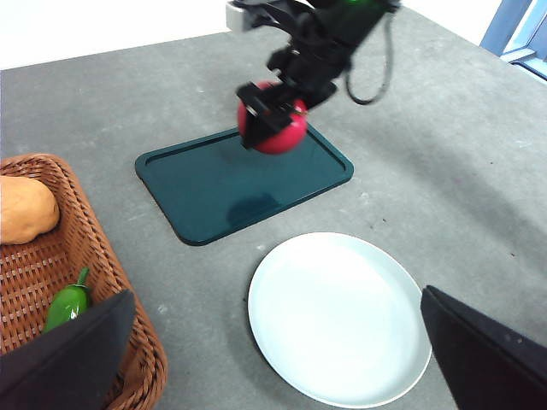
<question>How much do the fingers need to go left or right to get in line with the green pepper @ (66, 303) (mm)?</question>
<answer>177 left</answer>
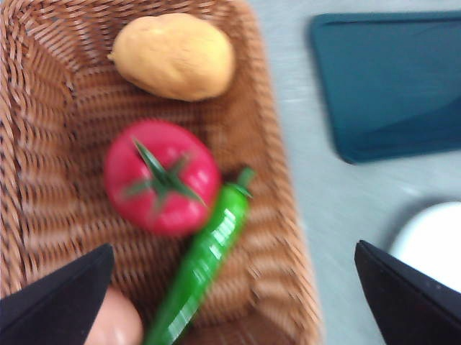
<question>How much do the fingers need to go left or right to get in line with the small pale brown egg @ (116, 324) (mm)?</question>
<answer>81 left</answer>
